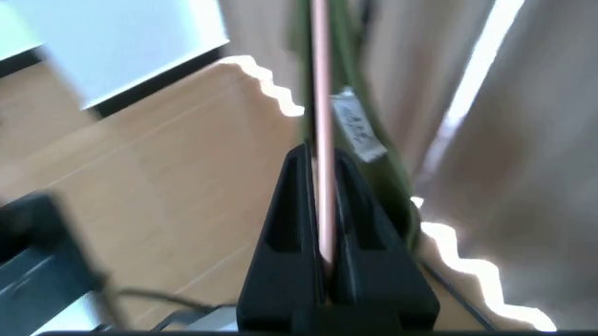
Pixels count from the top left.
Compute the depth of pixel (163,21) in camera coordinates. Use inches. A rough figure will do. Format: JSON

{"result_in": 60}

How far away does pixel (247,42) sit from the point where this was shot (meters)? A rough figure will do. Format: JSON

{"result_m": 1.39}

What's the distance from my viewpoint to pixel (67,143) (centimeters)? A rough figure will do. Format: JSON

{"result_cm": 158}

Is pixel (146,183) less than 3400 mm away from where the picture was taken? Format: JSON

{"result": true}

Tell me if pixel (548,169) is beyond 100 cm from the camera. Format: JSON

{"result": false}

